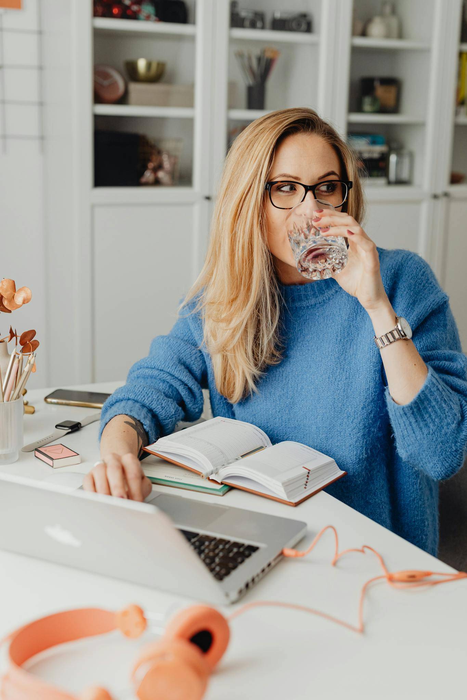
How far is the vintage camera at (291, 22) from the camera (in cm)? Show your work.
Edge pixels: (270, 21), (312, 23)
Actual size ≈ 18.8 cm
Size in the image = sqrt((312 - 270)^2 + (23 - 21)^2) = 42 px
Focal length ≈ 710 px
Distance from the camera = focal length * actual size / size in the image = 710 * 18.8 / 42 = 317.8 cm
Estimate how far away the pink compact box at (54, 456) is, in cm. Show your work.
Edge pixels: (37, 458), (78, 453)
Actual size ≈ 7.1 cm
Size in the image = sqrt((78 - 37)^2 + (458 - 453)^2) = 41 px
Distance from the camera = focal length * actual size / size in the image = 710 * 7.1 / 41 = 123.0 cm
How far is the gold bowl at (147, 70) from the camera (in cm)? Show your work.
Edge pixels: (124, 67), (164, 72)
Actual size ≈ 17.6 cm
Size in the image = sqrt((164 - 124)^2 + (72 - 67)^2) = 40 px
Distance from the camera = focal length * actual size / size in the image = 710 * 17.6 / 40 = 312.4 cm
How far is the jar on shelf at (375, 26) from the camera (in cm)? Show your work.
Edge pixels: (376, 15), (376, 38)
Actual size ≈ 10.9 cm
Size in the image = 38 - 15 = 23 px
Distance from the camera = focal length * actual size / size in the image = 710 * 10.9 / 23 = 336.5 cm
